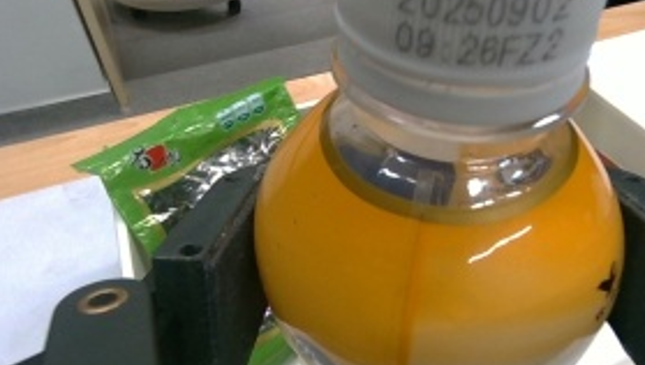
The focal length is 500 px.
(1) Identify whichever of point (x=65, y=93) and point (x=523, y=220) lies farther from the camera.
Solution: point (x=65, y=93)
(2) what is distance between point (x=65, y=93) and point (x=58, y=84)
Report lengths in mm. Digits only.
Solution: 31
(3) Estimate depth: point (x=130, y=165). Report lengths in mm. Digits only.
Solution: 246
(4) what is distance between point (x=10, y=153) and point (x=130, y=165)
Report lengths in mm. Digits only.
Solution: 252
(5) Say which is nearer to the lens: point (x=271, y=12) or point (x=12, y=167).
Solution: point (x=12, y=167)
(6) camera to point (x=10, y=153) distance pls
Report lengths in mm. Digits only.
Solution: 436
(7) How far apart are point (x=271, y=12) and point (x=12, y=167) in real space, point to point, in mm? Digits only.
Solution: 1569
(8) Range to point (x=58, y=84), in mm? Digits only.
Solution: 1369
